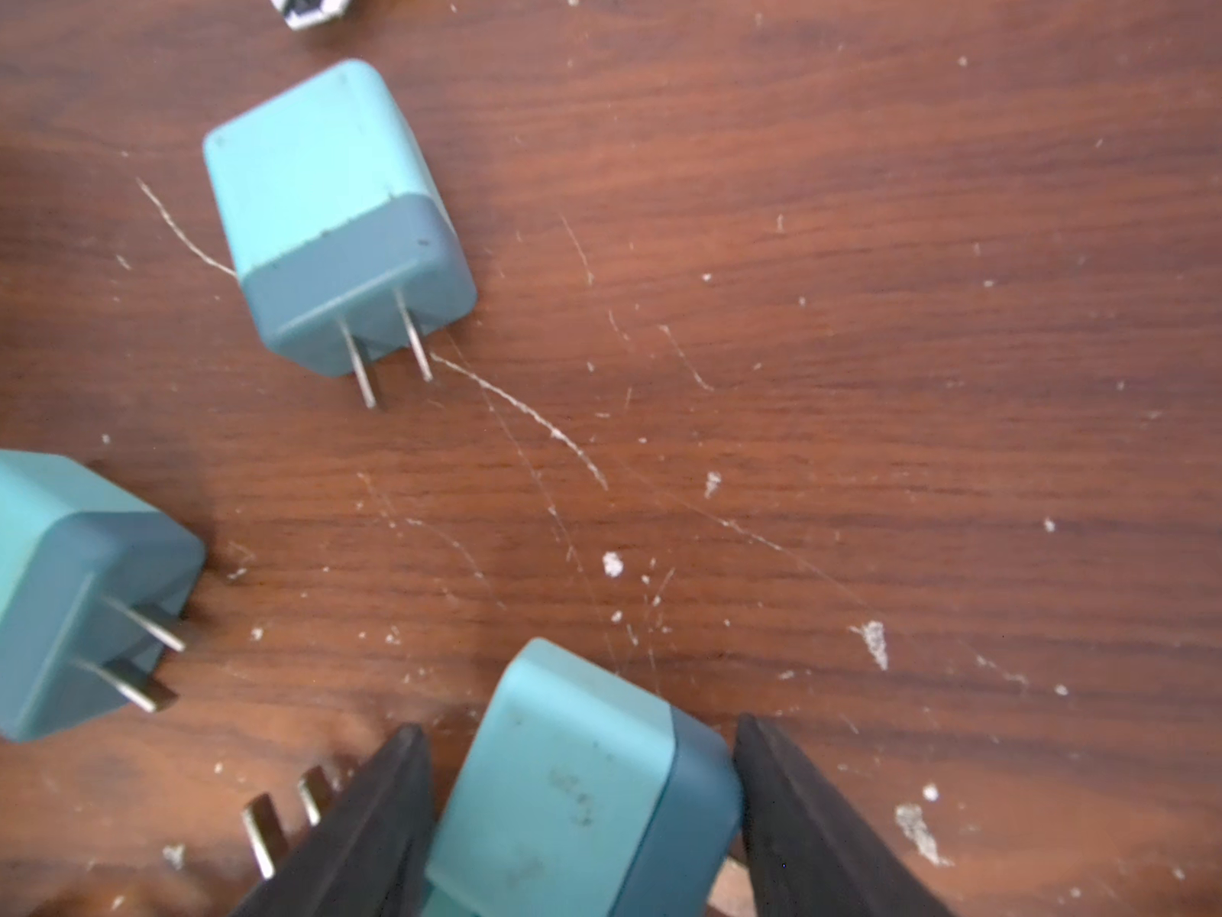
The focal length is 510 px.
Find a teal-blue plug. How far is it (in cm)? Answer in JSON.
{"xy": [580, 793], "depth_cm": 8.0}
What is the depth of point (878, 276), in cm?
12.5
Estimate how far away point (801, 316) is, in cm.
12.5
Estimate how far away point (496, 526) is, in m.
0.12
